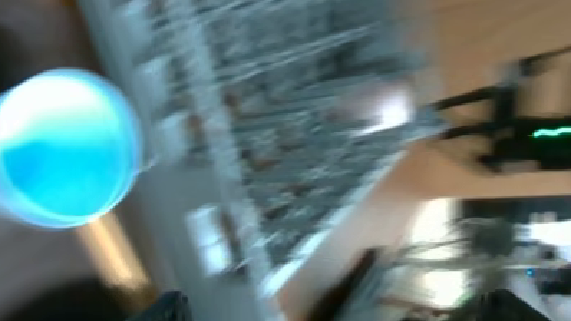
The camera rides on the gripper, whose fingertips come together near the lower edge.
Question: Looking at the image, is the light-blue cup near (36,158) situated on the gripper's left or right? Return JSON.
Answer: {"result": "left"}

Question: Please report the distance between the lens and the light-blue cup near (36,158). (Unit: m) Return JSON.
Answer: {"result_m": 0.271}

